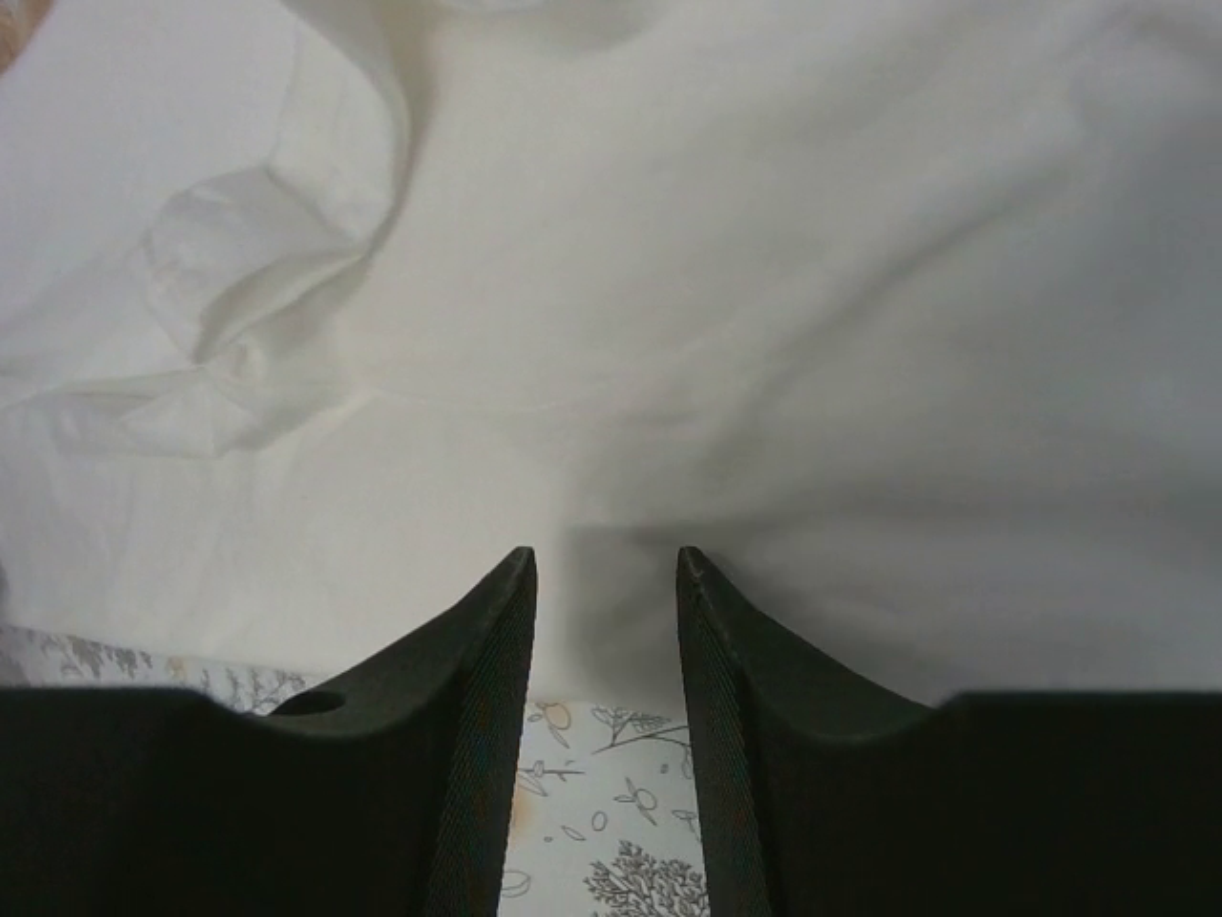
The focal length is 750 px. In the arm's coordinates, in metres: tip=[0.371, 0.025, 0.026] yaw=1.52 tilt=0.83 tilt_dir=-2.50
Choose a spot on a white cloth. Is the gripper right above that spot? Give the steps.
White cloth: pixel (829, 295)
Going straight down, the gripper lands at: (645, 541)
Offset right in the picture ≈ 0.037 m
Offset up in the picture ≈ 0.053 m
Picture right, in the arm's axes = (cos(yaw), sin(yaw)) = (cos(1.52), sin(1.52)) = (0.051, 0.999)
Picture up, in the arm's axes = (-sin(yaw), cos(yaw)) = (-0.999, 0.051)
Move = offset right × picture right + offset up × picture up = 0.037 × (0.051, 0.999) + 0.053 × (-0.999, 0.051) = (-0.051, 0.040) m
Target = tip + move = (0.371, 0.025) + (-0.051, 0.040) = (0.320, 0.065) m
Length of the move = √((-0.051)² + 0.040²) = 0.065 m
Lined up (within 0.02 m)? 0.065 ≥ 0.02, so no
